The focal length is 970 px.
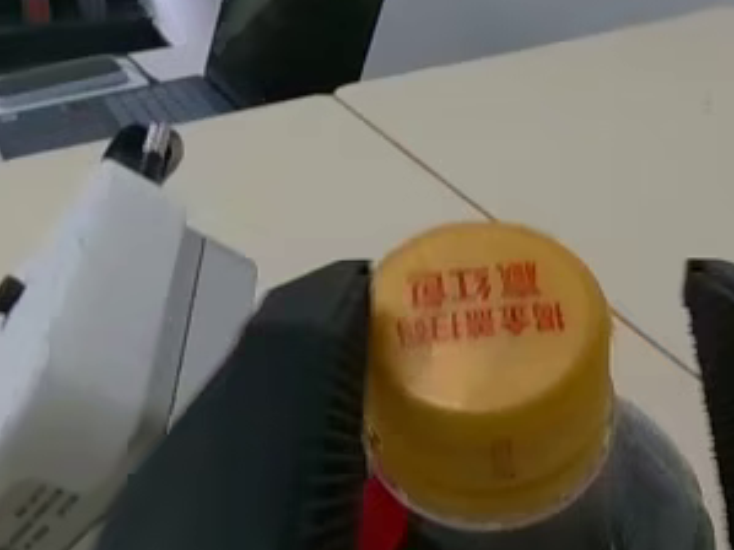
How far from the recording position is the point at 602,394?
0.300ft

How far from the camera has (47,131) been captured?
949 mm

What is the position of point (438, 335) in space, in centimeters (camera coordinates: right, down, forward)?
(0.7, 0.6, 9.1)

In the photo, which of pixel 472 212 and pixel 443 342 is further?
pixel 472 212

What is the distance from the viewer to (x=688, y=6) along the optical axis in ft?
2.857

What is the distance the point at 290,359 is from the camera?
0.076 m

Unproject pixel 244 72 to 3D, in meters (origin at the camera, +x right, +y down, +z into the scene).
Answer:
(-0.130, -0.216, 1.032)

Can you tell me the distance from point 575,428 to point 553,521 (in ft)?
0.050

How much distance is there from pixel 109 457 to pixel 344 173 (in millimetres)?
483

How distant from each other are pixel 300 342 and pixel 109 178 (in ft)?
0.203

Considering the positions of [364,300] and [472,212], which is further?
[472,212]

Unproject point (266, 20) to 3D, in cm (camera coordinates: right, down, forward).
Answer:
(-10.4, -26.5, 100.3)

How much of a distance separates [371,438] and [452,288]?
17 mm

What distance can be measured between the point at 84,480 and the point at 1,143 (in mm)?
895

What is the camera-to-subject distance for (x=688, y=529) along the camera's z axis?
0.355 feet

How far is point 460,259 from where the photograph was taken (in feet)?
0.313

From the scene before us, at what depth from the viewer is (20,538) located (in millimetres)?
114

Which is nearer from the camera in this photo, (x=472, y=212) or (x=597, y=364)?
(x=597, y=364)

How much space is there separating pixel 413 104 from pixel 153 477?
2.058 ft

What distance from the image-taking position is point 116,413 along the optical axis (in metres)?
0.107

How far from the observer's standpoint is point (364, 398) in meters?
0.088
